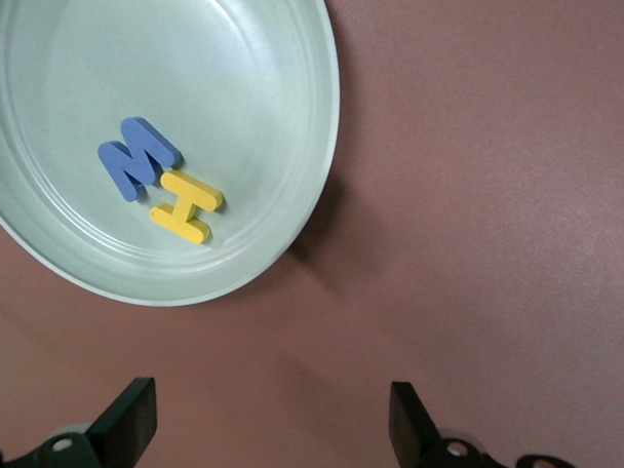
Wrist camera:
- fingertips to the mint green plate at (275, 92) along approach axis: 3 cm
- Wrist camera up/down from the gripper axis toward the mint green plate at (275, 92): up
